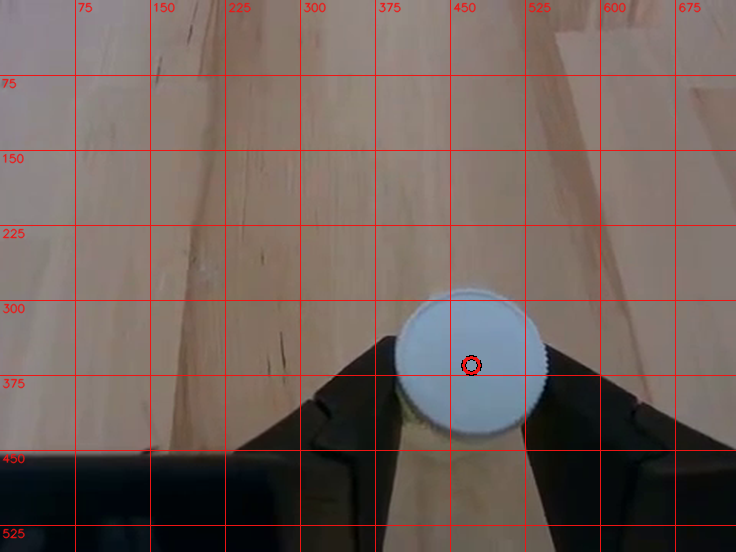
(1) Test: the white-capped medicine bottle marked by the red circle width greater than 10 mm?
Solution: yes
